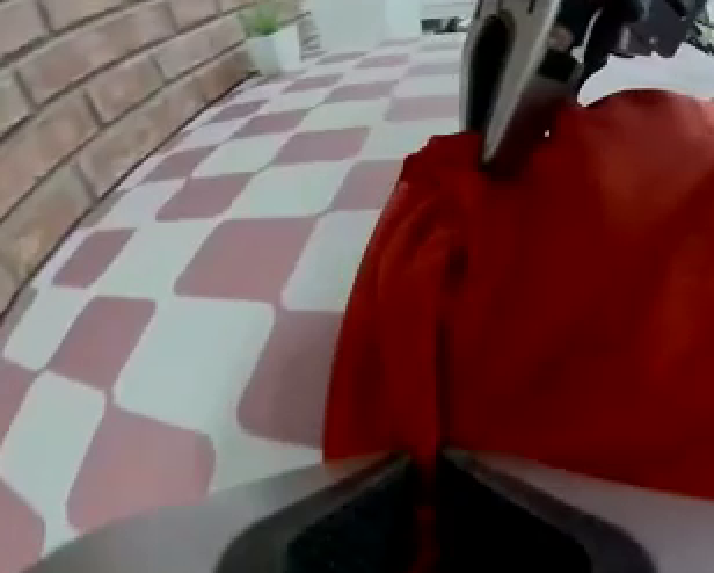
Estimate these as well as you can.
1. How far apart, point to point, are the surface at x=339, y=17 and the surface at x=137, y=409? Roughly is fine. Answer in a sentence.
I'd say 37 inches.
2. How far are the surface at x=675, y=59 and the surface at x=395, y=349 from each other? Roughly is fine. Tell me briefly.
Around 24 inches.
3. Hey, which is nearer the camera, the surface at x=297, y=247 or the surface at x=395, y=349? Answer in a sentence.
The surface at x=395, y=349 is closer to the camera.
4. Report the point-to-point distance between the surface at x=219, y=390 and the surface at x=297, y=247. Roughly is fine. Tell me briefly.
approx 4 inches
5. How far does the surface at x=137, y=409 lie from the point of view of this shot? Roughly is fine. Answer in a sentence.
The camera is 6 inches from the surface at x=137, y=409.
